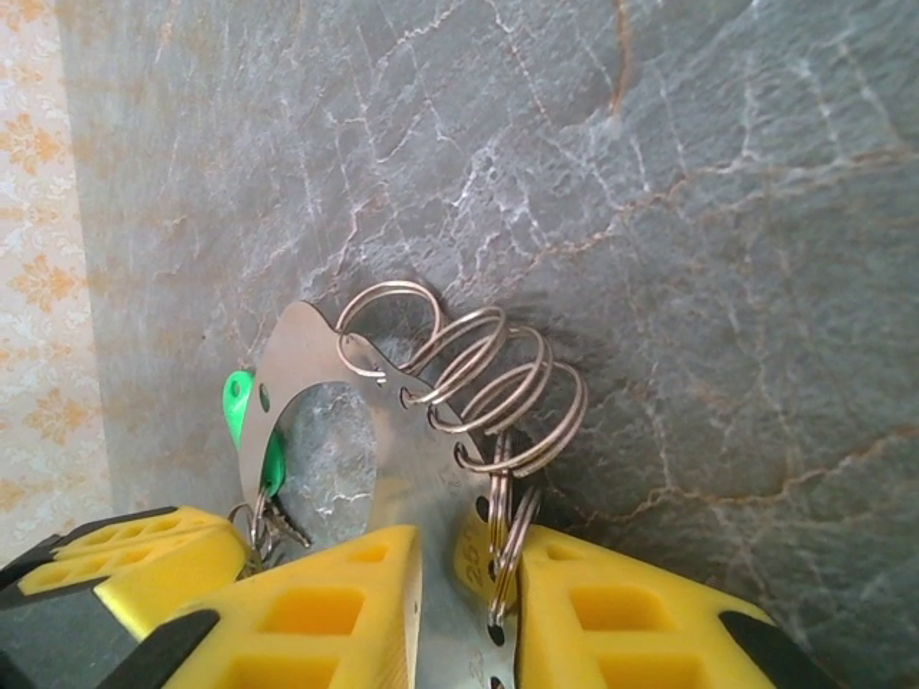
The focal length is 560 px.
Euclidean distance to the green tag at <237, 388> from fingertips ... 0.14 m
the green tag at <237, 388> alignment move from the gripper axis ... left: 0.08 m; down: 0.03 m
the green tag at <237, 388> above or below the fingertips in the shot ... above
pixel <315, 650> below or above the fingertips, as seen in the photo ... below
